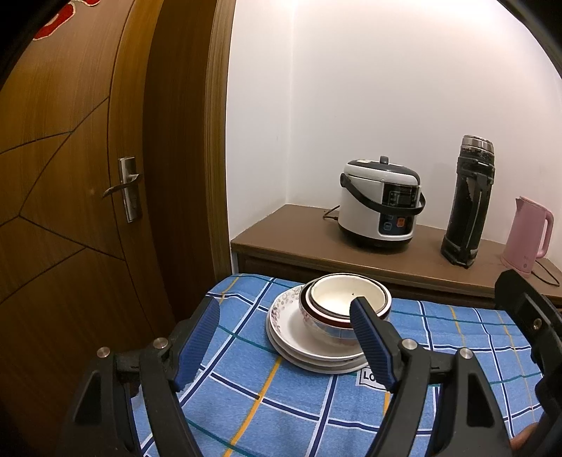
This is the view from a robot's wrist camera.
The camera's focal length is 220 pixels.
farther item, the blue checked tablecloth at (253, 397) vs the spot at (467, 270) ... spot at (467, 270)
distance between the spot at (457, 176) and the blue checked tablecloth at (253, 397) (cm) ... 62.9
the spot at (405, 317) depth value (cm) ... 33.5
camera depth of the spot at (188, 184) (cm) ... 40.1
